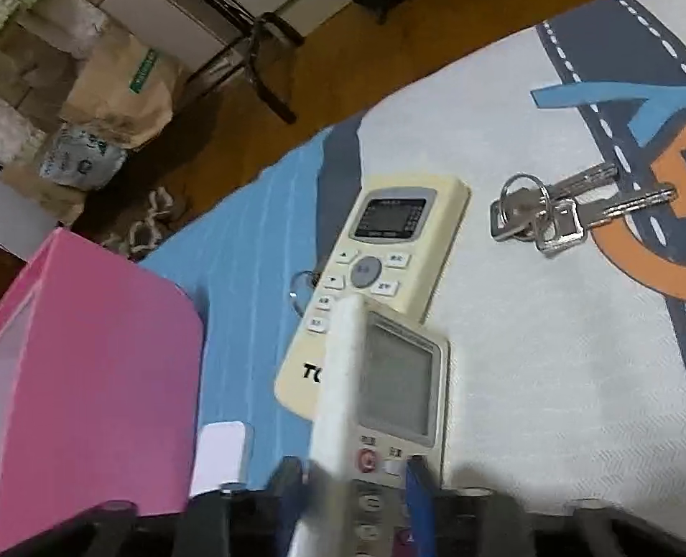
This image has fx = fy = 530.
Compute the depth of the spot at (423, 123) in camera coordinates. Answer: 27.7 cm
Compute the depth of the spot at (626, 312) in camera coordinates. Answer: 15.3 cm
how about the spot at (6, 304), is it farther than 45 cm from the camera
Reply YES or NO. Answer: NO
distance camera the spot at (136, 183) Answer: 183.6 cm
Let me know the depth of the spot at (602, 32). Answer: 22.6 cm
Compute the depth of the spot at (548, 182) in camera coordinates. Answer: 19.8 cm
